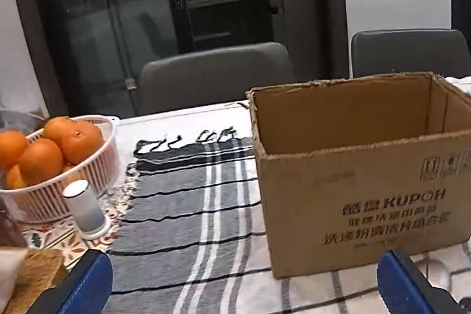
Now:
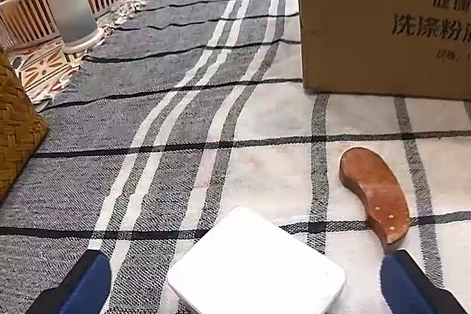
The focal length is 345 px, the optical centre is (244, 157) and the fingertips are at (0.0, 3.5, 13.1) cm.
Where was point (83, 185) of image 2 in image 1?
out of view
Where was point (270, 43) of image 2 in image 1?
[245, 236]
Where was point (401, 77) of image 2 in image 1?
[334, 262]
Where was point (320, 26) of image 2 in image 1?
[279, 248]
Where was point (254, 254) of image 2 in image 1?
out of view
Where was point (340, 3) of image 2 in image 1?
[291, 236]
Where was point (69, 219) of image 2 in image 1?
out of view
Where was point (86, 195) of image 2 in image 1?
out of view
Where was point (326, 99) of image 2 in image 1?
[288, 282]
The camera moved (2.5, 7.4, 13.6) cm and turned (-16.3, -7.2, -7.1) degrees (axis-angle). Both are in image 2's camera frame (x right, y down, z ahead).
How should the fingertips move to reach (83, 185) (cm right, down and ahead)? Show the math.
In image 1: out of view, so can't triangulate
Depth by eye ≈ 18.5 cm
Right of the camera ≈ -9.4 cm
Down from the camera ≈ 1.7 cm
Offset = (right, down, depth) - fingertips = (-9.4, 1.7, 18.5) - (0.0, 3.5, 13.1) = (-9.4, -1.8, 5.4) cm
Would closing now pinch that exact spot? no
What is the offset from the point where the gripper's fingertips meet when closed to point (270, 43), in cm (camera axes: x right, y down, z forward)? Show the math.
In image 1: (245, 236)
Lens distortion: too large to triangulate
Depth by eye ≈ 26.9 cm
Right of the camera ≈ 2.1 cm
Down from the camera ≈ -9.3 cm
Offset = (right, down, depth) - fingertips = (2.1, -9.3, 26.9) - (0.0, 3.5, 13.1) = (2.1, -12.8, 13.8) cm
Would closing now pinch that exact spot? no
